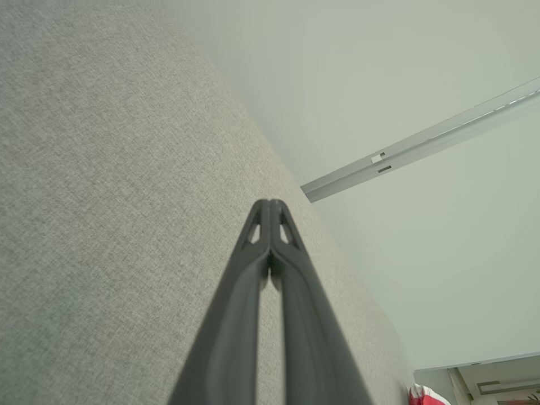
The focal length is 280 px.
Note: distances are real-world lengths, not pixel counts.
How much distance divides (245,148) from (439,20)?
527mm

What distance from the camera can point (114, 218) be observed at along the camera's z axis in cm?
16.1

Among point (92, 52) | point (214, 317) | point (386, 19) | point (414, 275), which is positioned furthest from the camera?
point (414, 275)

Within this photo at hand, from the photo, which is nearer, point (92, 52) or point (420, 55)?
point (92, 52)

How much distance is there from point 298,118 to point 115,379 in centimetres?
66.6

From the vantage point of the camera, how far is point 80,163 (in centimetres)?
15.5

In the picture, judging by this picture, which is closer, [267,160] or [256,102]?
[267,160]

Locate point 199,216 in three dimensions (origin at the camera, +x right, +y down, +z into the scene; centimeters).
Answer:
(-5.7, 1.1, 22.3)

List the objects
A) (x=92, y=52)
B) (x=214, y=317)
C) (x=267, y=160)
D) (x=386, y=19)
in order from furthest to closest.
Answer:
(x=386, y=19), (x=267, y=160), (x=92, y=52), (x=214, y=317)

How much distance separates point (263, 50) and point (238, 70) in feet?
0.26

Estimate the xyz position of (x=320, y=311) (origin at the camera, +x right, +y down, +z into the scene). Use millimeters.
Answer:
(12, 25, 64)

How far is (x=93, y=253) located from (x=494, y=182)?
0.90 metres

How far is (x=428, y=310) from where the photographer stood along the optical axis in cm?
101.3

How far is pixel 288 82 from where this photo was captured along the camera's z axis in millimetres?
658

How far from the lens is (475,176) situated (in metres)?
0.72

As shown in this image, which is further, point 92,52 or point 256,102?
point 256,102

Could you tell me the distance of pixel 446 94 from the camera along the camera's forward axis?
2.036ft

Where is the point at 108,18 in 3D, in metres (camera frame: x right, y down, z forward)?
(-0.142, -0.163, 0.223)

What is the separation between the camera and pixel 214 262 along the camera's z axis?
8.57 inches

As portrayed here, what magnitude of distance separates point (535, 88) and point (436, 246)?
1.587 feet

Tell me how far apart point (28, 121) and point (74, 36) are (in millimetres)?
90

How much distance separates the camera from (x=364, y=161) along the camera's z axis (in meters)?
0.75

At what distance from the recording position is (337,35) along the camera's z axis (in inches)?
23.05
